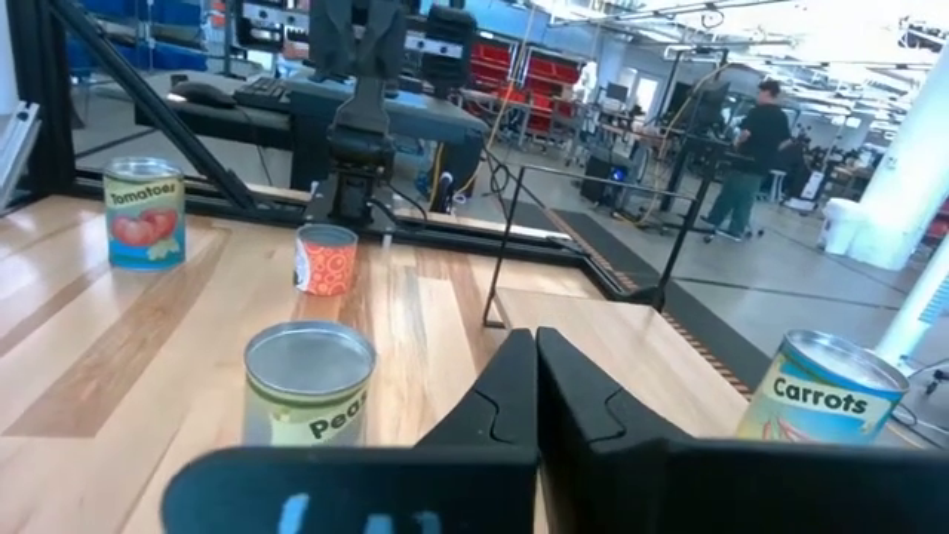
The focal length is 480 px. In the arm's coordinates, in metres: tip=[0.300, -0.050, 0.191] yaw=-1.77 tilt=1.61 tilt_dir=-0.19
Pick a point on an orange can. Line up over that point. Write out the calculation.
Orange can: pixel (328, 260)
Where the gripper would land: below the picture
Gap right in the picture: about -0.148 m
Gap up in the picture: about 0.385 m
Picture right, in the arm's axes = (cos(yaw), sin(yaw)) = (cos(-1.77), sin(-1.77)) = (-0.198, -0.980)
Picture up, in the arm's axes = (-sin(yaw), cos(yaw)) = (0.980, -0.198)
Move = gap right * picture right + gap up * picture up = -0.148 * (-0.198, -0.980) + 0.385 * (0.980, -0.198) = (0.407, 0.069) m
New position = tip + move = (0.300, -0.050) + (0.407, 0.069) = (0.707, 0.019) m
Distance to move = sqrt(0.407^2 + 0.069^2) = 0.413 m
Already lined up (within 0.02 m)? 0.413 >= 0.02, so no
